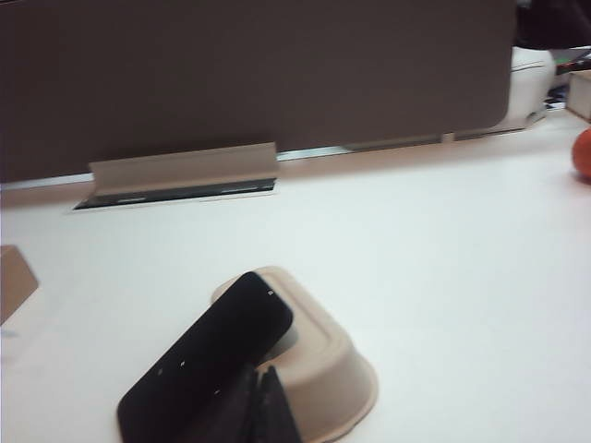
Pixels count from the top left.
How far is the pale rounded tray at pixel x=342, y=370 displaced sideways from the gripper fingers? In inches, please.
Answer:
1.4 in right
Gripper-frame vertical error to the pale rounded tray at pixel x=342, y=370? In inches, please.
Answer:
7.0 in down
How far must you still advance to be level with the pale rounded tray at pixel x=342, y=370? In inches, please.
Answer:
Around 5.8 in
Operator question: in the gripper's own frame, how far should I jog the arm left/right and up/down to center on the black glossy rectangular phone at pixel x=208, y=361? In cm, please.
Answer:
6.4 cm left, 17.5 cm down
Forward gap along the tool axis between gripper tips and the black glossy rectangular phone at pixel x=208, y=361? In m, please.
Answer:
Around 0.152 m
